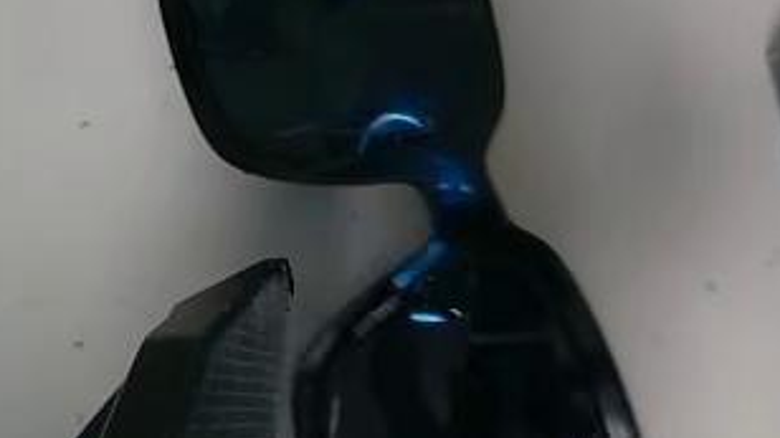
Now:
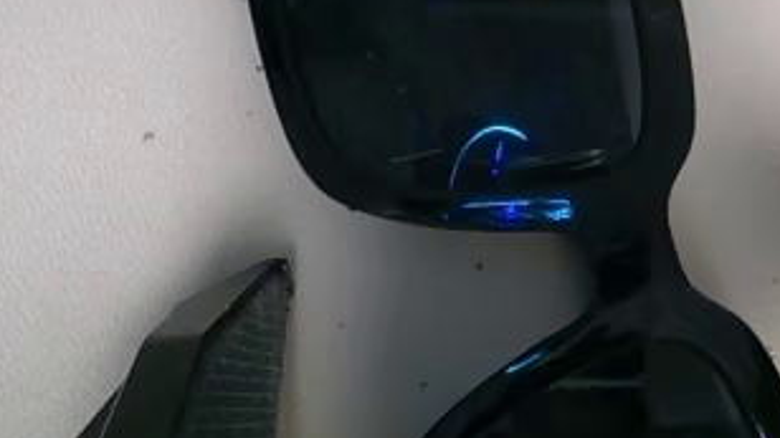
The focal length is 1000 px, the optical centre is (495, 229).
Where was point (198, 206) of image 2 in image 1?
[131, 176]
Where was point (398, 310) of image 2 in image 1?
[294, 252]
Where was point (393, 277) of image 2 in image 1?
[289, 226]
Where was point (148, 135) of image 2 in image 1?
[89, 122]
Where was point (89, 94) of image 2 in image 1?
[42, 93]
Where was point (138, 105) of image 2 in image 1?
[80, 99]
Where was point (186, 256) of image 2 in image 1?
[123, 215]
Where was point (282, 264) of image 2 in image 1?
on the gripper
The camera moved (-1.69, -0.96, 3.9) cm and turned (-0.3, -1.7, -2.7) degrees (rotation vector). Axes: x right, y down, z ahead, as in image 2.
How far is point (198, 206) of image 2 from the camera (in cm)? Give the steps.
In image 1: (131, 176)
Lens distortion: small
Corrected for the turn = (131, 176) rotated by (0.3, 1.7, 2.7) degrees = (167, 155)
Shift in y = 155 − 206 = -51 px
Pixels from centre = 155 − 229 = -74 px
Depth = (focal length × move down − pixels from centre × move ahead) ÷ shift = (1000 × (-0.96) − (-74) × 3.9) ÷ (-51) = (-960 − (-288.6)) ÷ (-51) = -671.4 ÷ (-51) = 13.2 cm
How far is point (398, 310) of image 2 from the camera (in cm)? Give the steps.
In image 1: (294, 252)
Lens distortion: small
Corrected for the turn = (294, 252) rotated by (0.3, 1.7, 2.7) degrees = (324, 238)
Shift in x = 324 − 398 = -74 px
Pixels from centre = 324 − 495 = -171 px
Depth = (focal length × move right − pixels from centre × move ahead) ÷ shift = (1000 × (-1.69) − (-171) × 3.9) ÷ (-74) = (-1690 − (-666.9)) ÷ (-74) = -1023.1 ÷ (-74) = 13.8 cm
